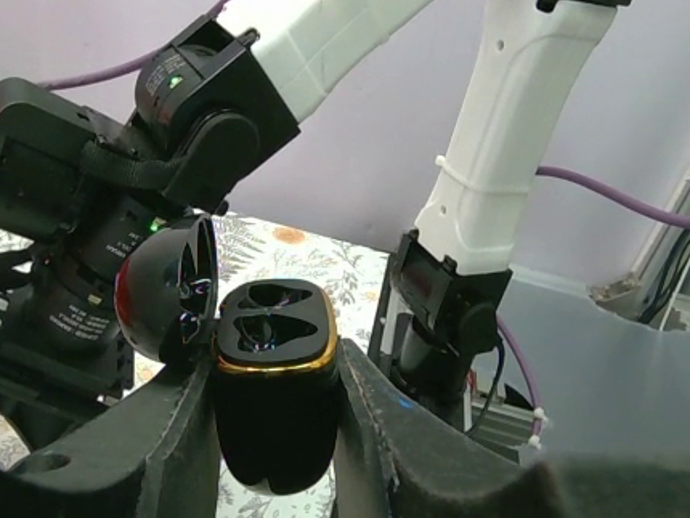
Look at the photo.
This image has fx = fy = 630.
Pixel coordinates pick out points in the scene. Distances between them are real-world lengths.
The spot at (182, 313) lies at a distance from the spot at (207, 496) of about 3 centimetres.
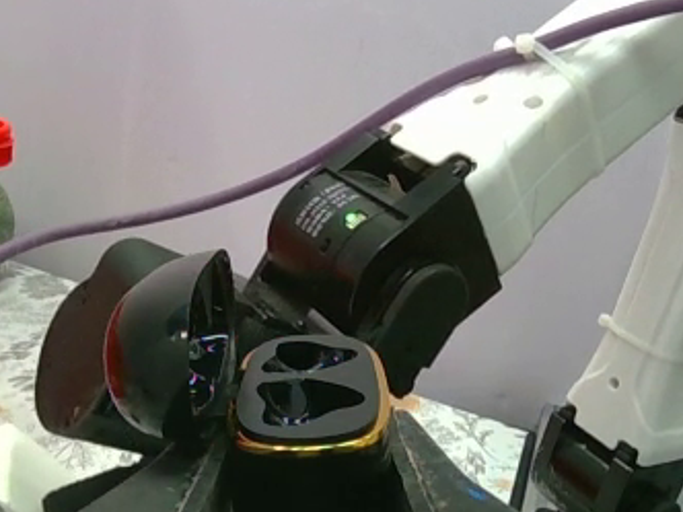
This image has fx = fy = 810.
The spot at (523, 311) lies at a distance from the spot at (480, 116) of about 50 centimetres.
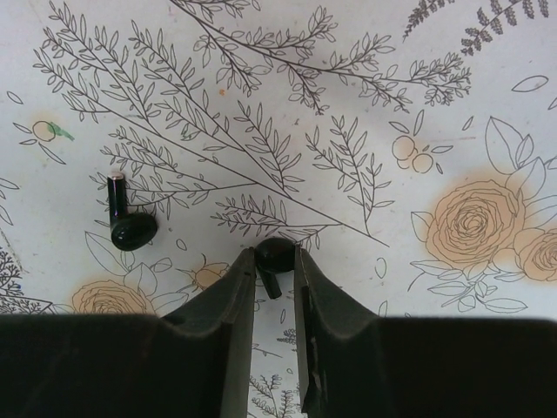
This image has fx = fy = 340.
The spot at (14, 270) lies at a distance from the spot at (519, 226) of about 23 centimetres.
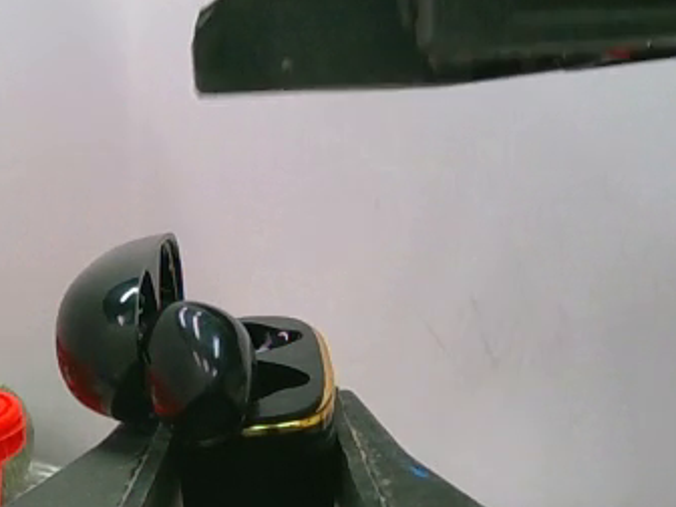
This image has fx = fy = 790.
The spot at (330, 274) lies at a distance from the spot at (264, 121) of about 15 centimetres.
